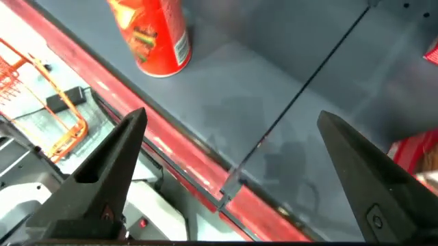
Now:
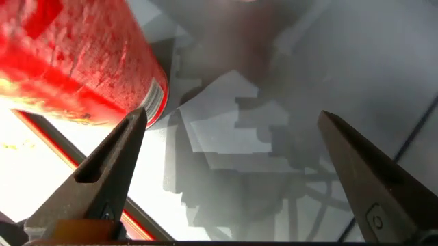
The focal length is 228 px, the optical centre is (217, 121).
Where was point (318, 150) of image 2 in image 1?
[273, 71]
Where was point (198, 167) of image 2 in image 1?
[190, 81]
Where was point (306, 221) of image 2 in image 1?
[264, 112]
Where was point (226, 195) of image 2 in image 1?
[209, 97]
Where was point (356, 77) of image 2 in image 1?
[300, 29]
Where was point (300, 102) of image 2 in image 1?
[260, 43]
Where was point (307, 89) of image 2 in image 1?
[265, 36]
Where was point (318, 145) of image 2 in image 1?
[273, 68]
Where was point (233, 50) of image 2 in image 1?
[215, 16]
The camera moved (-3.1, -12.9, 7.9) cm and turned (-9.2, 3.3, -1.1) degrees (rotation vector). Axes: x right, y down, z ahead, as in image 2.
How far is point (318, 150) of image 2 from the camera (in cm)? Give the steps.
In image 1: (273, 71)
Lens distortion: small
Corrected for the turn = (273, 71) rotated by (9.2, -3.3, 1.1) degrees = (263, 33)
Parallax in y = 33 - 150 = -117 px
Pixels from centre = 33 - 121 = -88 px
Depth = (focal length * move down - pixels from centre * move ahead) / parallax = (228 * (-12.9) - (-88) * 7.9) / (-117) = (-2941.2 - (-695.2)) / (-117) = -2246 / (-117) = 19.2 cm
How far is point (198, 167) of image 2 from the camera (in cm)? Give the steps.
In image 1: (190, 81)
Lens distortion: small
Corrected for the turn = (190, 81) rotated by (9.2, -3.3, 1.1) degrees = (176, 41)
Parallax in y = 41 - 167 = -126 px
Pixels from centre = 41 - 121 = -80 px
Depth = (focal length * move down - pixels from centre * move ahead) / parallax = (228 * (-12.9) - (-80) * 7.9) / (-126) = (-2941.2 - (-632)) / (-126) = -2309.2 / (-126) = 18.3 cm
